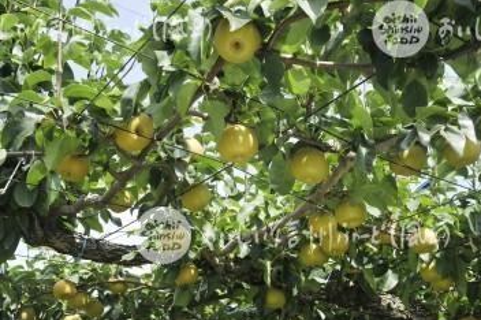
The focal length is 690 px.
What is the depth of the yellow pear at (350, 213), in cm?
229.7
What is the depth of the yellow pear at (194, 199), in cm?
254.1
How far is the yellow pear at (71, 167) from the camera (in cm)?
218.6
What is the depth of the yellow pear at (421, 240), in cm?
305.9
